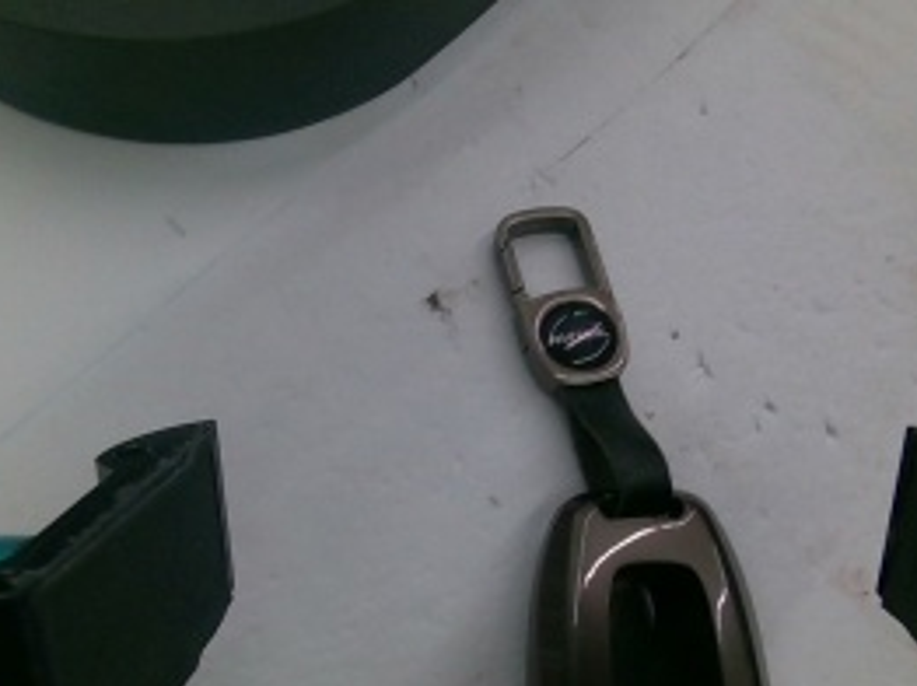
**Question:** I'm about to grab the metal clip near x=575, y=341. How wide is it? Report lengths in mm. No need to be exact.
**Answer:** 21mm.

**Question:** Please tell me the depth of the metal clip near x=575, y=341 as seen from the camera. Report lengths in mm. No need to be exact.
**Answer:** 152mm.

